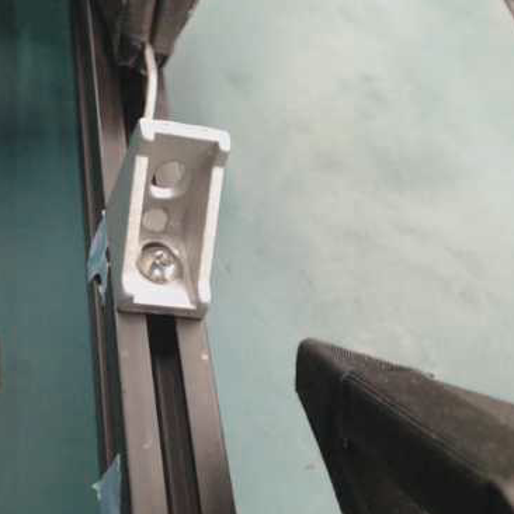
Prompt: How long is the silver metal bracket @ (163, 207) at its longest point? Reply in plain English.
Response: Somewhere around 3.8 cm.

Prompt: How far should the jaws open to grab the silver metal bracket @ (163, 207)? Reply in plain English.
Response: The silver metal bracket @ (163, 207): about 2.4 cm.

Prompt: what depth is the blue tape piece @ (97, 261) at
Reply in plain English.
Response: Roughly 19.8 cm.

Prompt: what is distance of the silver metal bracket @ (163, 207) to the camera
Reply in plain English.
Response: I'd say 19.1 cm.

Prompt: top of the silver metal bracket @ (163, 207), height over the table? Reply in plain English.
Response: It reaches 6.2 cm.

